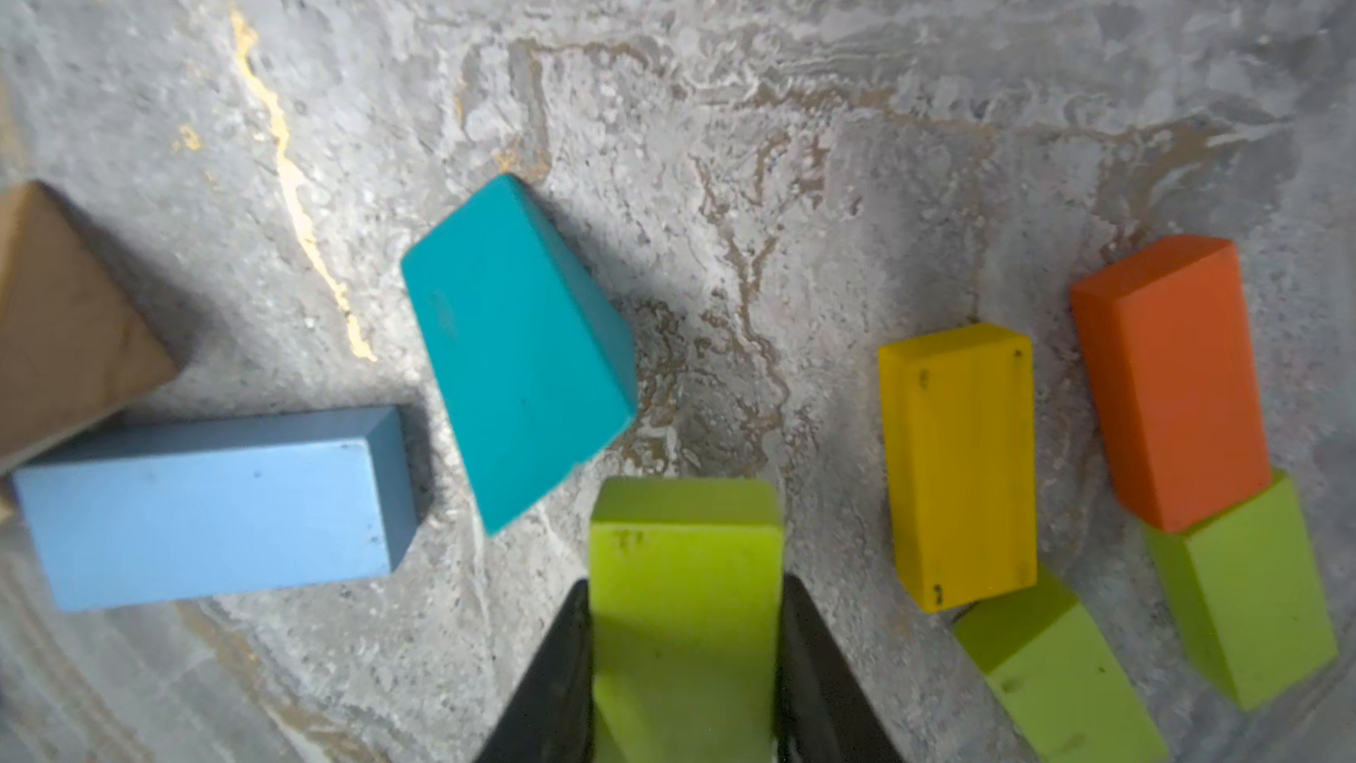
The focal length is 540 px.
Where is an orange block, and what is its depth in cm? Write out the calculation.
Location: (1162, 320)
Edges: (1147, 248), (1209, 517)
Size in pixels = √((1209 − 1147)² + (517 − 248)²) = 276 px
Physical size ≈ 6.3 cm
Distance = focal length × physical size ÷ size in pixels = 540 × 6.3 ÷ 276 = 12.3 cm
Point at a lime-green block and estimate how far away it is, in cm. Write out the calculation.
Location: (683, 536)
Edges: (593, 636), (777, 636)
Size in pixels = 777 − 593 = 184 px
Physical size ≈ 2.8 cm
Distance = focal length × physical size ÷ size in pixels = 540 × 2.8 ÷ 184 = 8.2 cm
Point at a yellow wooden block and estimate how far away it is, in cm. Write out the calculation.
Location: (955, 380)
Edges: (887, 472), (1033, 462)
Size in pixels = √((1033 − 887)² + (472 − 462)²) = 146 px
Physical size ≈ 3.2 cm
Distance = focal length × physical size ÷ size in pixels = 540 × 3.2 ÷ 146 = 11.8 cm
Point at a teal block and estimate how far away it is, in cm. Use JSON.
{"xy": [530, 340], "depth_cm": 8.9}
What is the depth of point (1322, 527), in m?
0.16
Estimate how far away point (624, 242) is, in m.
0.11
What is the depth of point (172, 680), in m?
0.12
